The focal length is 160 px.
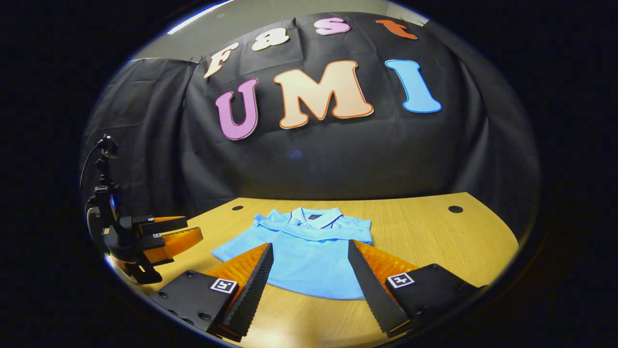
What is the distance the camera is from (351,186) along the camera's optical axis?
0.569 metres

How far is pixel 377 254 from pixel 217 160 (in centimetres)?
81.8

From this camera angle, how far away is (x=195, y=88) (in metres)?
0.612

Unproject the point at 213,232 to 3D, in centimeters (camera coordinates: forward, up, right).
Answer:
(39.6, -19.6, -30.2)

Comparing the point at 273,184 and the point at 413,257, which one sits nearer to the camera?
the point at 413,257

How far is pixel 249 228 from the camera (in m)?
0.424

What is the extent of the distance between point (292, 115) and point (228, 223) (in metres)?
0.514

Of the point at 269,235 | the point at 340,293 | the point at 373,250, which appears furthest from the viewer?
the point at 269,235

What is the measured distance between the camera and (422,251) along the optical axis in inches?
8.16

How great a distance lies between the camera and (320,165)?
58.2 cm

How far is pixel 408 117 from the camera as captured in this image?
16.89 inches

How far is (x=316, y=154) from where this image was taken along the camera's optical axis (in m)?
0.574

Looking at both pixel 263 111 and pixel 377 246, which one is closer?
pixel 377 246

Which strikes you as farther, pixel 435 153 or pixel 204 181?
pixel 204 181

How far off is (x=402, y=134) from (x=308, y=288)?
56.7 cm

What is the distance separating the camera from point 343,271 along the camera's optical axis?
21.2 cm

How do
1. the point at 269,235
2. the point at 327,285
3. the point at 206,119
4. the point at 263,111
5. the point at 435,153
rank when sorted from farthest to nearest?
1. the point at 206,119
2. the point at 263,111
3. the point at 435,153
4. the point at 269,235
5. the point at 327,285

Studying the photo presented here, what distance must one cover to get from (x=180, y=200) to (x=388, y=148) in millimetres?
1146

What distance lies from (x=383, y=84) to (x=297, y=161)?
0.493m

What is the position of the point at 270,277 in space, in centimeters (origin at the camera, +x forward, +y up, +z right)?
(21.4, -19.7, -6.8)

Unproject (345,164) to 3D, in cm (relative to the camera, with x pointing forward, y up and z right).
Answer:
(55.1, 5.7, 13.4)

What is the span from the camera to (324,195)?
616 millimetres

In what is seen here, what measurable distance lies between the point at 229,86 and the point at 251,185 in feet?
1.970
